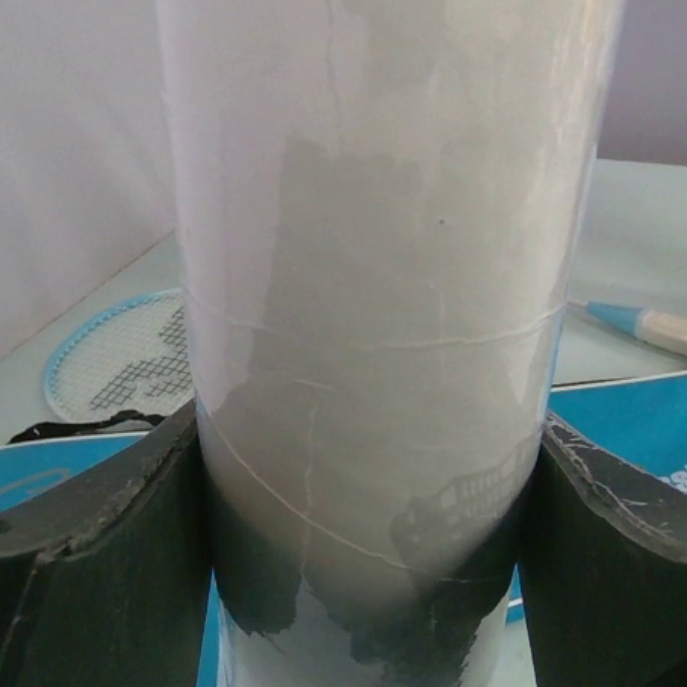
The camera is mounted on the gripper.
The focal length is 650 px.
1. how far away is the tube at column 385, row 85 from the camera in this shot
6.7 cm.
